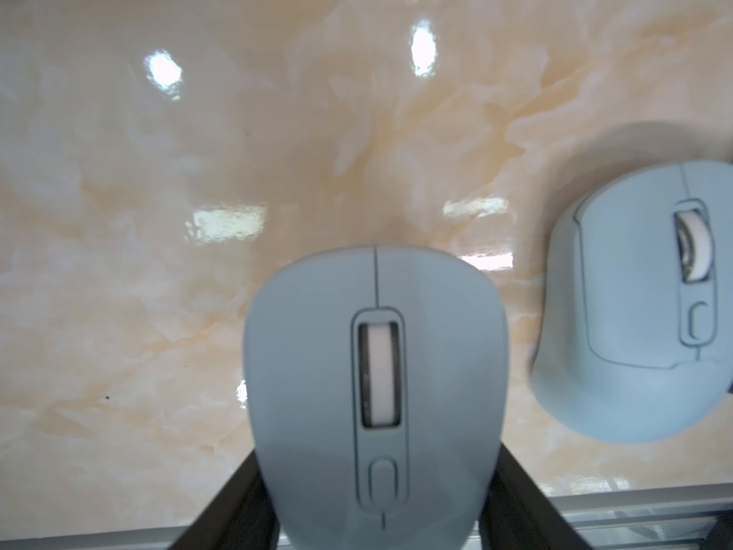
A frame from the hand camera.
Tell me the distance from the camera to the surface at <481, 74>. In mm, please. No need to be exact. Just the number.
87
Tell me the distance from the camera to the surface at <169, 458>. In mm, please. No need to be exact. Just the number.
161
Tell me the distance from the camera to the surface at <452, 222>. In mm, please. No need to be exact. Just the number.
106
